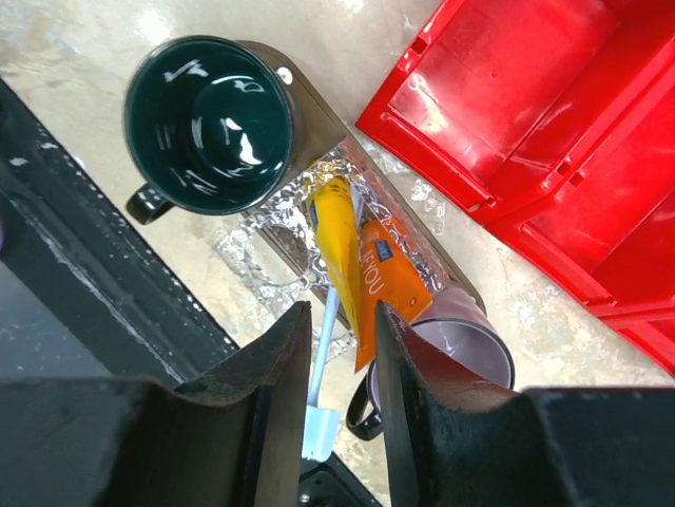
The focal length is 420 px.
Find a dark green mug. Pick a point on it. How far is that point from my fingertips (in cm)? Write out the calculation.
Where the fingertips would meet: pixel (341, 310), depth: about 14.9 cm
Dark green mug: pixel (208, 125), depth: about 28.3 cm
Ahead = object depth - fingertip depth = 28.3 - 14.9 = 13.4 cm
Right of the fingertips: about -9.3 cm
Down from the fingertips: about -11.0 cm
Distance = sqrt(ahead^2 + right^2 + down^2) = sqrt(13.4^2 + (-9.3)^2 + (-11.0)^2) = 19.7 cm
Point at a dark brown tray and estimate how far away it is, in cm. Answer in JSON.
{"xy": [316, 106], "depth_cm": 28.9}
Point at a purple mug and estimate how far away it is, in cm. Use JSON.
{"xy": [465, 349], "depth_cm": 31.4}
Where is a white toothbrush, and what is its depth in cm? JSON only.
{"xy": [325, 359], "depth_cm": 24.7}
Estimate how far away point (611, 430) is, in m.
0.031
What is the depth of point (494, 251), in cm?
34.4
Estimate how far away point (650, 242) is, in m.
0.311
